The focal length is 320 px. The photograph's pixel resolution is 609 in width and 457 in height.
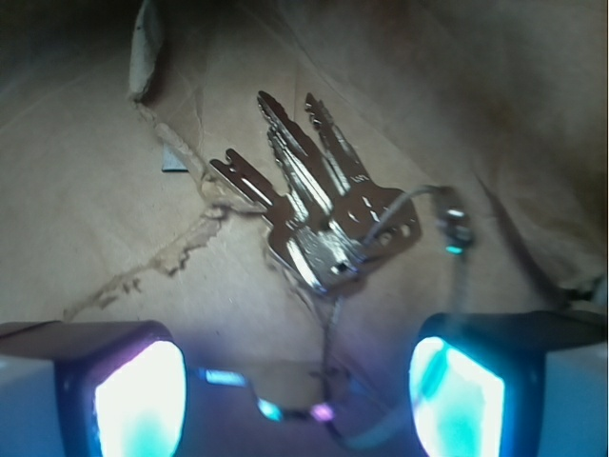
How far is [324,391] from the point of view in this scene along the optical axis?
78mm

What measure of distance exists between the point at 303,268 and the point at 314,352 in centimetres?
2.2

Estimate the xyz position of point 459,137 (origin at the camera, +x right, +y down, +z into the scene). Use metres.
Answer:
(0.052, -0.029, 0.093)

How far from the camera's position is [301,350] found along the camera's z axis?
0.08m

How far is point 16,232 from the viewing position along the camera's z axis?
8.1cm

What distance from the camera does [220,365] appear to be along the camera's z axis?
0.08 metres

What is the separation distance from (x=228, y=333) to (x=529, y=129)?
3.74 inches

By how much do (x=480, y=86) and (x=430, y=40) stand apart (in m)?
0.02

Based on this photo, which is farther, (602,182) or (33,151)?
(33,151)

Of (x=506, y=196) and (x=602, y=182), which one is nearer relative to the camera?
(x=602, y=182)

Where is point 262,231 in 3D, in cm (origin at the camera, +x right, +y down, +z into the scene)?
(-0.8, 0.0, 8.8)

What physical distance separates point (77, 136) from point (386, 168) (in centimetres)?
9.5

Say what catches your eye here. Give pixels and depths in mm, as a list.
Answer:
- small clasp [454, 233]: 93 mm
- silver keys [320, 206]: 91 mm

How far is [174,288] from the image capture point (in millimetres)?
82

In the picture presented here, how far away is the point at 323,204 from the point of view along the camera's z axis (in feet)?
0.30

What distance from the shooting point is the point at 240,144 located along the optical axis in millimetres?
95

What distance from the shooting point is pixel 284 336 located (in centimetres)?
8.1
